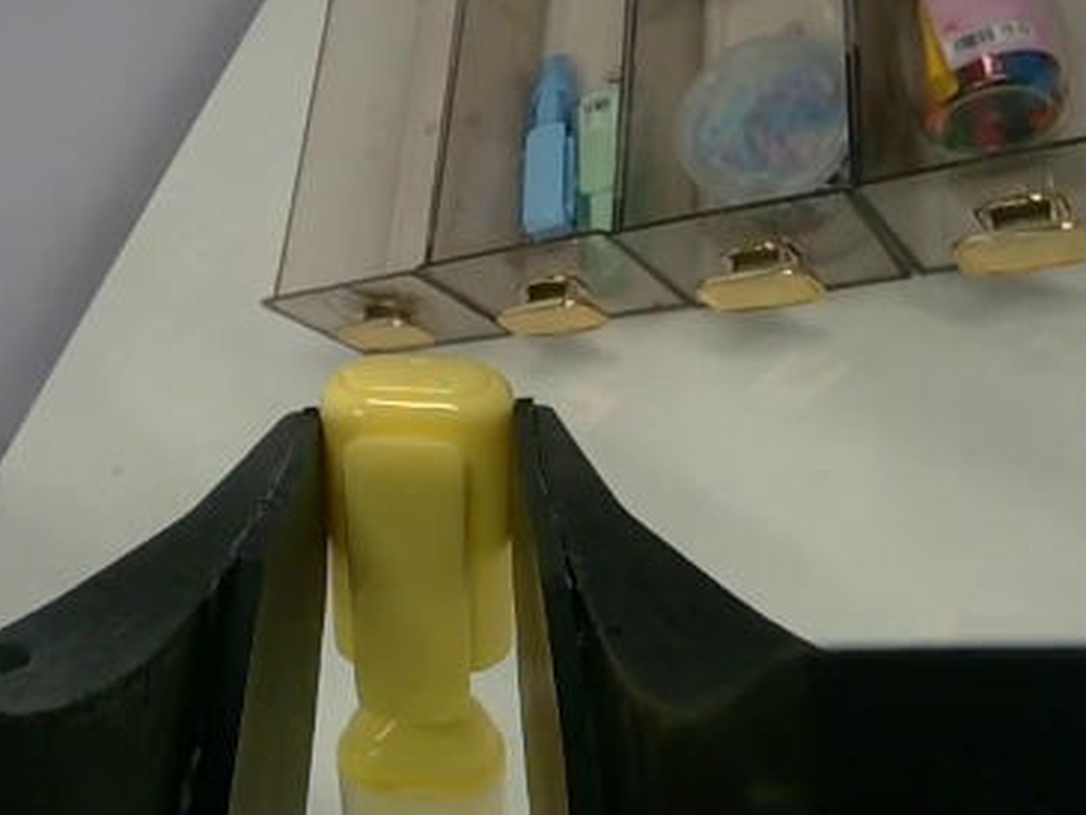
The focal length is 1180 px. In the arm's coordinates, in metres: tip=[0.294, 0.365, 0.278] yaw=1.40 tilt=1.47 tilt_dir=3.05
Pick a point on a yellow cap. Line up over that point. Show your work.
Yellow cap: at (415, 426)
Where the gripper would land: (423, 440)
Offset right in the picture: about 0.006 m
Offset up in the picture: about -0.003 m
Picture right, in the arm's axes = (cos(yaw), sin(yaw)) = (cos(1.40), sin(1.40)) = (0.170, 0.985)
Picture up, in the arm's axes = (-sin(yaw), cos(yaw)) = (-0.985, 0.170)
Move = offset right * picture right + offset up * picture up = 0.006 * (0.170, 0.985) + (-0.003) * (-0.985, 0.170) = (0.004, 0.005) m
Goal = tip + move = (0.294, 0.365) + (0.004, 0.005) = (0.298, 0.370) m
Length of the move = sqrt(0.004^2 + 0.005^2) = 0.006 m
Lined up already (within 0.02 m)? 0.006 < 0.02, so yes
